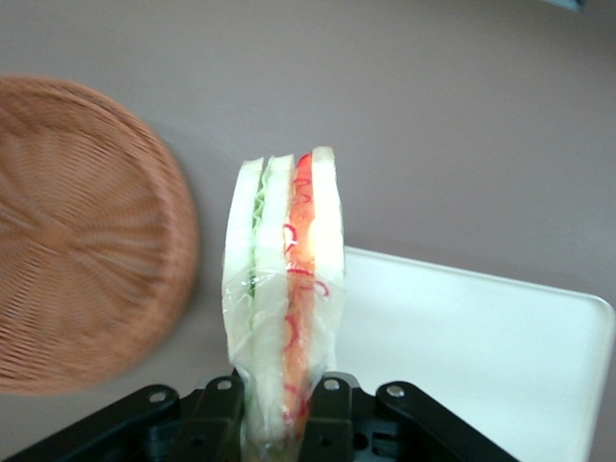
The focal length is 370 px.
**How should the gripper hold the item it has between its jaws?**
Gently, without squashing it

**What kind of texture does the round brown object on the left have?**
Woven

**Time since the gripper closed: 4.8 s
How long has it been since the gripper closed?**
It has been 4.8 seconds since the gripper closed.

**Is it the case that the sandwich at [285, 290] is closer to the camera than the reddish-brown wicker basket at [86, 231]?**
Yes

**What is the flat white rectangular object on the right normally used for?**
It is normally used for holding, serving or carrying things.

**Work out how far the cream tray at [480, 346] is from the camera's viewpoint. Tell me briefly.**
That's 17.5 in.

